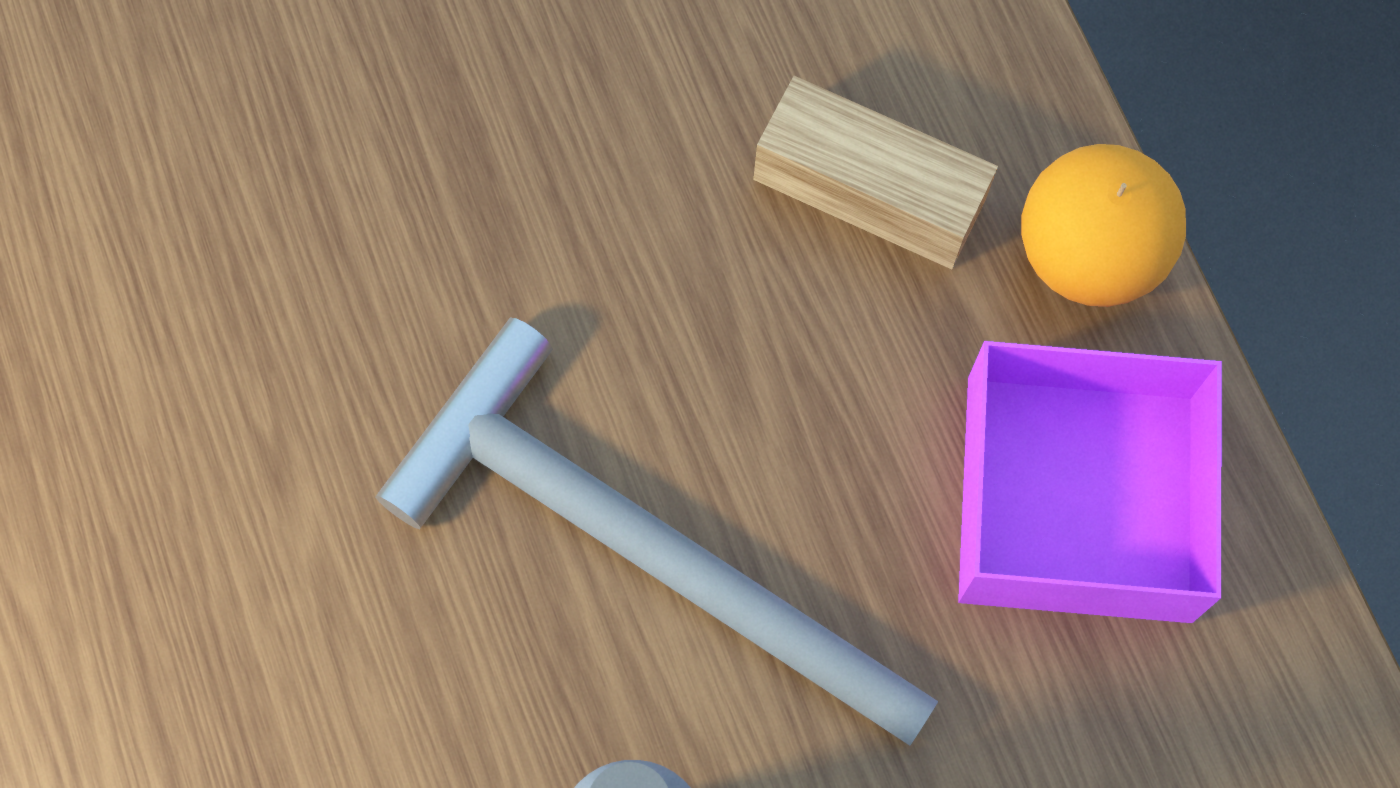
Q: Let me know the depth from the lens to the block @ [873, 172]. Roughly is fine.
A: 101 centimetres
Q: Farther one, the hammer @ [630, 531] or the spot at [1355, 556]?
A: the spot at [1355, 556]
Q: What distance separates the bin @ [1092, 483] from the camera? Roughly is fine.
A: 100 centimetres
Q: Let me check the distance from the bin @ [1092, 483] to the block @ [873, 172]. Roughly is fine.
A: 19 centimetres
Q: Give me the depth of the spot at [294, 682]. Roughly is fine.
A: 96 centimetres
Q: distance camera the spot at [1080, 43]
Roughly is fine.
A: 108 centimetres
